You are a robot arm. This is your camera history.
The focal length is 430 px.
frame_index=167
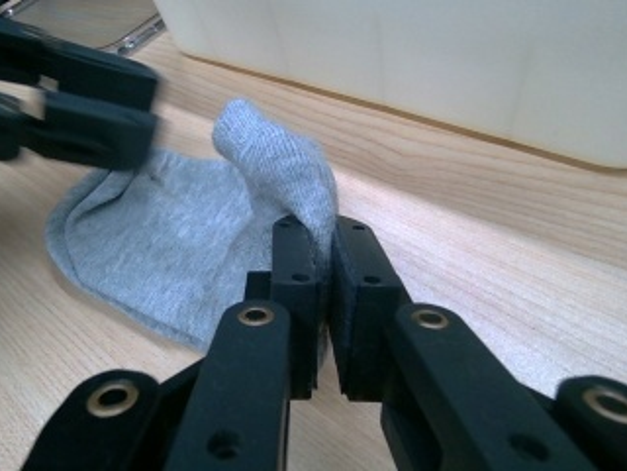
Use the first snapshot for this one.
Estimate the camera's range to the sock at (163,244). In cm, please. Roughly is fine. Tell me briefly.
Roughly 18 centimeters from the viewpoint.

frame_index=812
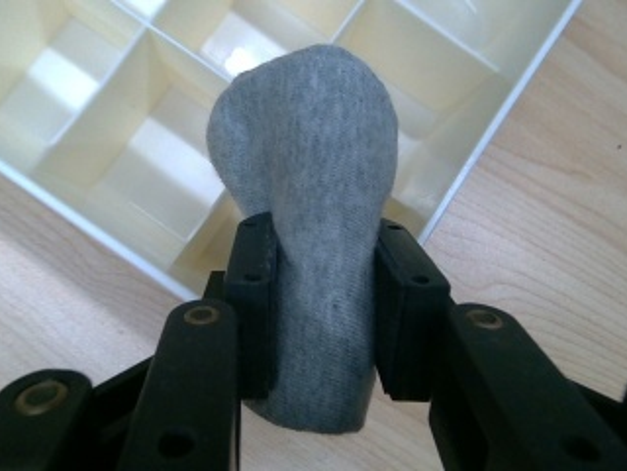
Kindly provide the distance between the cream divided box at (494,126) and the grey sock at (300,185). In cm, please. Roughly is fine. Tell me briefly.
Somewhere around 8 centimeters.

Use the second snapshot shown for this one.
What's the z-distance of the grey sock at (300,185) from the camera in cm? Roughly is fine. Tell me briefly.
It's about 8 centimeters away.

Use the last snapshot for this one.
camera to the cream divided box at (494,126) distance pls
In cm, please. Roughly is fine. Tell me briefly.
Its depth is about 13 centimeters.

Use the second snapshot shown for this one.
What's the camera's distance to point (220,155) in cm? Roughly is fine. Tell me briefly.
Its depth is about 10 centimeters.

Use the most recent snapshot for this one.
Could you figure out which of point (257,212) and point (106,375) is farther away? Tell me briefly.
Point (106,375) is the more distant one.

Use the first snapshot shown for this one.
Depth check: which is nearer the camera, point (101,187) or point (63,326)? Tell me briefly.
Point (63,326) is closer.

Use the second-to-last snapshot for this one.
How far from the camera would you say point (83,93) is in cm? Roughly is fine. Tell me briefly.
About 16 centimeters from the camera.

